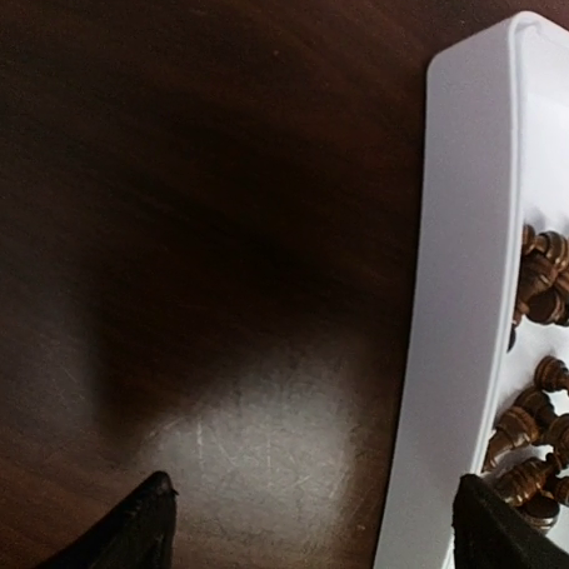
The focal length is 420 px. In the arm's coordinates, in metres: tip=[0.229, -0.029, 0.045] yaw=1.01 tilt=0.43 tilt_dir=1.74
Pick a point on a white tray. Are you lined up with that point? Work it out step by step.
White tray: pixel (548, 138)
Going straight down, the gripper lands at: (276, 430)
Error right in the picture ≈ 0.106 m
Error up in the picture ≈ 0.102 m
Picture right, in the arm's axes = (cos(yaw), sin(yaw)) = (cos(1.01), sin(1.01)) = (0.532, 0.847)
Picture up, in the arm's axes = (-sin(yaw), cos(yaw)) = (-0.847, 0.532)
Move = error right × picture right + error up × picture up = 0.106 × (0.532, 0.847) + 0.102 × (-0.847, 0.532) = (-0.030, 0.144) m
Target = tip + move = (0.229, -0.029) + (-0.030, 0.144) = (0.199, 0.115) m
Distance to move = √((-0.030)² + 0.144²) = 0.147 m
Lined up (within 0.02 m)? 0.147 ≥ 0.02, so no
